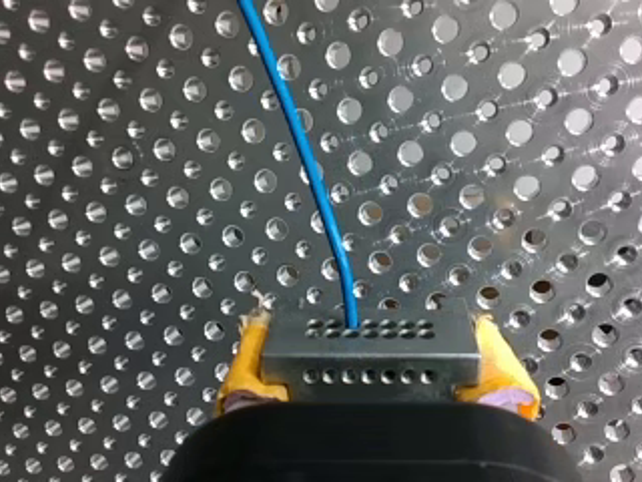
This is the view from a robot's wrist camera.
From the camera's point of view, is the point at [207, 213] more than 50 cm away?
no

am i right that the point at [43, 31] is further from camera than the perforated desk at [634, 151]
yes

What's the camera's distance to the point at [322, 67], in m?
0.229 m

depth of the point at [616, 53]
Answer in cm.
20.0 cm

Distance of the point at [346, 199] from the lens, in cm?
23.9 cm

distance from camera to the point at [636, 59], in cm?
19.9 cm

